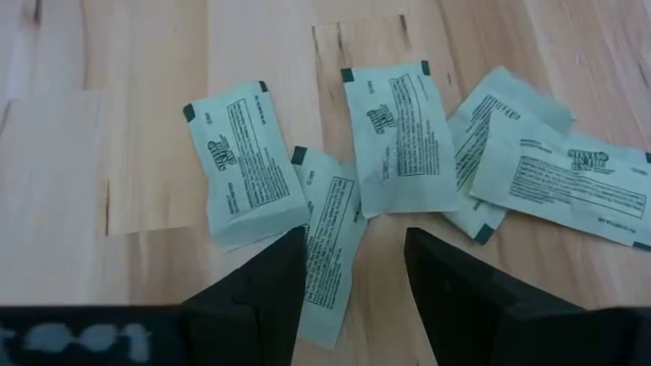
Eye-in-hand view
For my lab report, what is the width of one of the packets? No need to be exact. Answer in a sentence.
=> The width across one of the packets works out to 3 cm.
